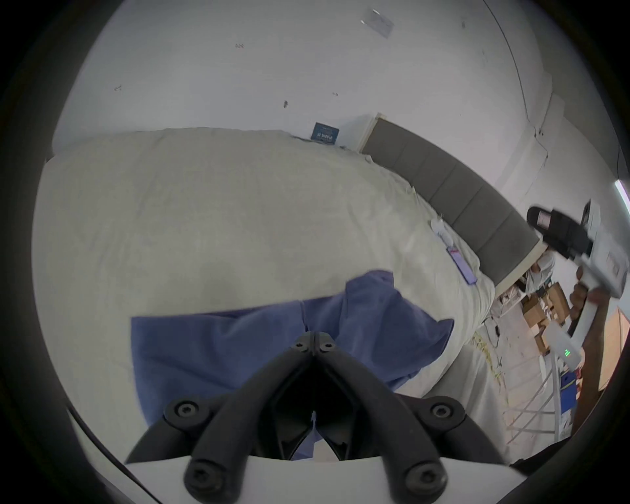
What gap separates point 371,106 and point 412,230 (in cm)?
101.7

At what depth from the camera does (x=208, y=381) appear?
0.142 meters

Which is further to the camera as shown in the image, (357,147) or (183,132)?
(357,147)

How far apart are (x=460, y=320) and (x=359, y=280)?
14.13 inches

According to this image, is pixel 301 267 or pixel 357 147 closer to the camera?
pixel 301 267

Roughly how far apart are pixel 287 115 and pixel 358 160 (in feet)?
1.612

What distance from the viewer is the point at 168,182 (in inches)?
12.25

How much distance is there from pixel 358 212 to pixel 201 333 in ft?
1.477

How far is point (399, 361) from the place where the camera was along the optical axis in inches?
7.94

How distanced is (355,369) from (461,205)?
864 mm

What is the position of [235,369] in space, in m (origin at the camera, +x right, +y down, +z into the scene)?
(-0.084, 0.123, 0.157)

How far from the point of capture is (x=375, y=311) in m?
0.229

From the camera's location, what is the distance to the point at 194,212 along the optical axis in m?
0.288

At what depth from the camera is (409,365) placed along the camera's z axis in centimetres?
19.9

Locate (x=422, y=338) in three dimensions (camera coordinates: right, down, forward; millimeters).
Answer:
(140, 113, 203)

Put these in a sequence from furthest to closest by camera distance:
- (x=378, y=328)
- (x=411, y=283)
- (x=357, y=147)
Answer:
(x=357, y=147), (x=411, y=283), (x=378, y=328)

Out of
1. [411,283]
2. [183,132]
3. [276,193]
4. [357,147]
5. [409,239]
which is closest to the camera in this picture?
[411,283]

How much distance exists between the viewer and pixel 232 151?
518 millimetres

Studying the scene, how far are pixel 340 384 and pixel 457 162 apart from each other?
0.958 metres

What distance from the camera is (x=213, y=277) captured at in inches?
9.11

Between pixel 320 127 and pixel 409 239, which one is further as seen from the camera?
pixel 320 127

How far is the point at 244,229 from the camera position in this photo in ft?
1.016

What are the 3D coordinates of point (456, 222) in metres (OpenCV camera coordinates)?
(0.611, -0.132, 0.653)
